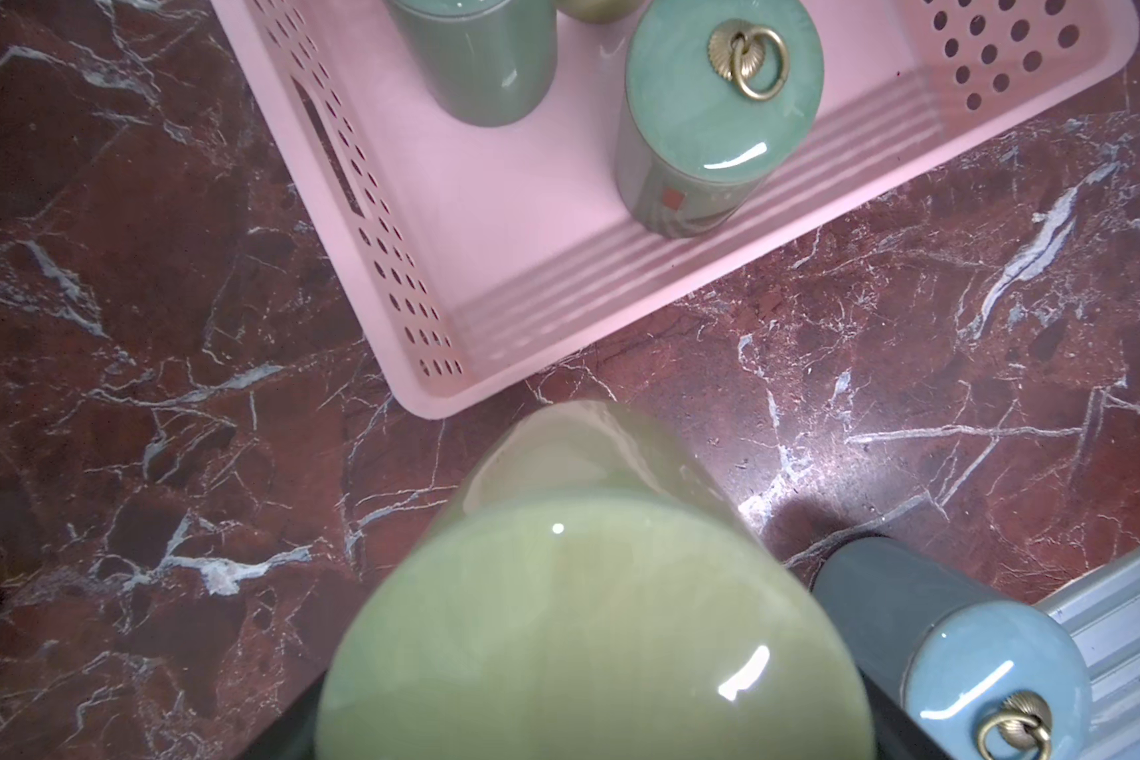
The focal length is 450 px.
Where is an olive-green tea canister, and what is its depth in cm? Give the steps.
Location: (724, 74)
Opposite edges: (625, 101), (812, 123)
Size in the image = √((812 − 625)² + (123 − 101)²) = 188 px
True size ≈ 7.5 cm
Distance = focal length × true size / size in the image = 450 × 7.5 / 188 = 18.0 cm
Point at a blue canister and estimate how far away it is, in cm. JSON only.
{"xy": [976, 660], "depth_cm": 18.1}
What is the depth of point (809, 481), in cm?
27.2
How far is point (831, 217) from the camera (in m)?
0.184
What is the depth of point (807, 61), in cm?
17.5
